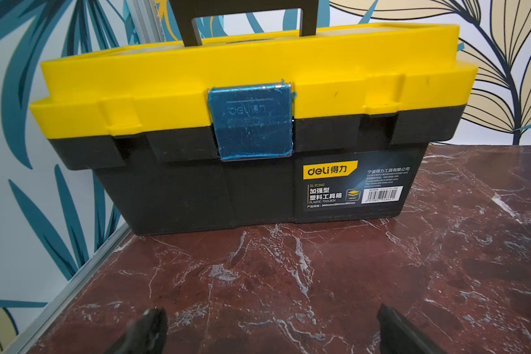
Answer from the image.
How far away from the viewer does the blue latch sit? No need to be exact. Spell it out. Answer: seven inches
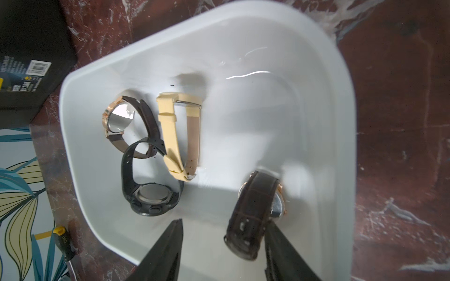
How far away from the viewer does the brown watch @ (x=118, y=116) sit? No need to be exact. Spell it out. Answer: seven inches
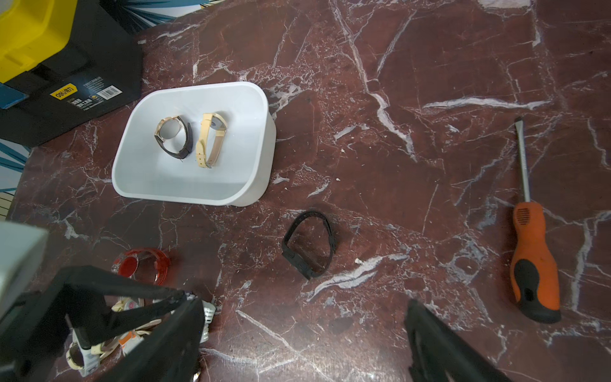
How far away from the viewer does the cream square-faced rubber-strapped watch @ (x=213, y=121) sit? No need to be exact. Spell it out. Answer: thirteen inches
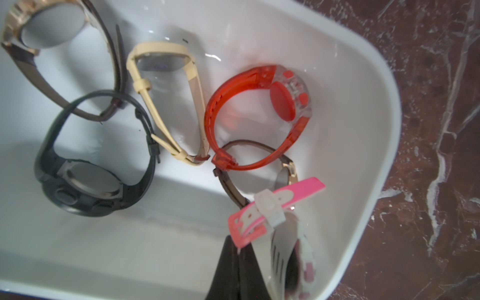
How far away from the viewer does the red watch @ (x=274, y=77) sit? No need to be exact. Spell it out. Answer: five inches
